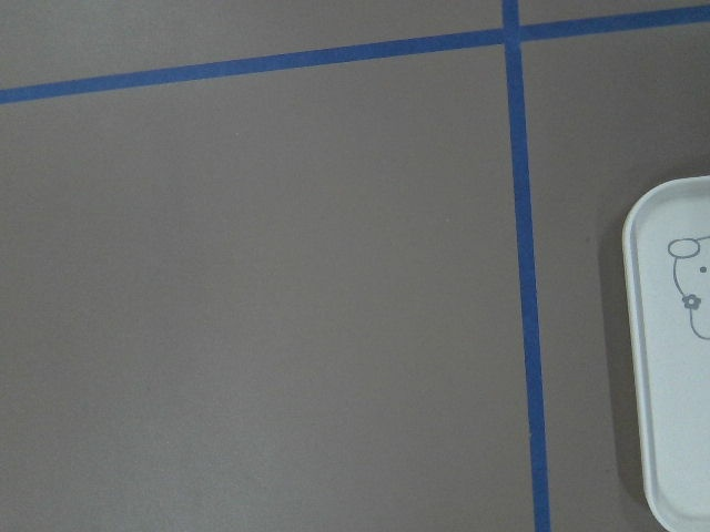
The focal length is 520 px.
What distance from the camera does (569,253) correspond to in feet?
1.06

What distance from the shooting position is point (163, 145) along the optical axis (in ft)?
1.15

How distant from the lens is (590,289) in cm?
32.2

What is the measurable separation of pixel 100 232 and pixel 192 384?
0.405 feet

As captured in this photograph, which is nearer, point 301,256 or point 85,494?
point 301,256

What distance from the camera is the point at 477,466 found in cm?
33.5

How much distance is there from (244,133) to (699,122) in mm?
284

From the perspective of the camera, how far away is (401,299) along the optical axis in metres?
0.34

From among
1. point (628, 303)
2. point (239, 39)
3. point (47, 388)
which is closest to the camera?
point (628, 303)

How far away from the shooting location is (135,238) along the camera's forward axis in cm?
35.6

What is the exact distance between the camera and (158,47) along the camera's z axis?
34.8 centimetres

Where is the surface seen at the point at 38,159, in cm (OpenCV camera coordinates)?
(-22.3, -7.7, 36.1)

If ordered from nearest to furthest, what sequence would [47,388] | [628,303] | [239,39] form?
[628,303] < [239,39] < [47,388]

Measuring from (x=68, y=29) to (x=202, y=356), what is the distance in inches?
9.61

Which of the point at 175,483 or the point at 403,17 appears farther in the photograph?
the point at 175,483

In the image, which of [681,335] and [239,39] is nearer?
[681,335]

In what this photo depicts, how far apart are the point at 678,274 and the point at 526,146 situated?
4.74 inches

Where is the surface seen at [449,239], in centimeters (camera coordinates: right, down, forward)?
(6.0, -1.9, 33.1)

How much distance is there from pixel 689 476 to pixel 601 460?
0.169ft

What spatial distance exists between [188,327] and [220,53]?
0.19 m

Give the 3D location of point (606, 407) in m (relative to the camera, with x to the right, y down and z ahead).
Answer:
(0.157, 0.087, 0.323)

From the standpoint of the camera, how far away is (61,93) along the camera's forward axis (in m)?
0.36

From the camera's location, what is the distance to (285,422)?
349mm
